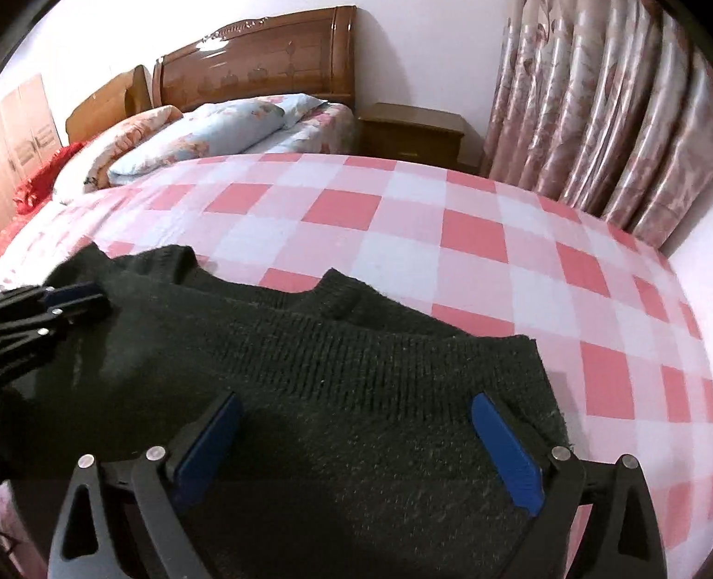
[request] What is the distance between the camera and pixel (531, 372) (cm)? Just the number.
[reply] 12.2
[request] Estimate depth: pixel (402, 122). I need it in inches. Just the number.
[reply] 44.6
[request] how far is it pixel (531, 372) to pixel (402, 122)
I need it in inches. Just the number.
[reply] 51.2
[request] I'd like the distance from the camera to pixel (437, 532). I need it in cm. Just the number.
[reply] 7.6
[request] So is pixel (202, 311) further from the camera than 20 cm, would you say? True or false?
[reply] false
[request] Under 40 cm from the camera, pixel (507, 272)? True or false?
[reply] true
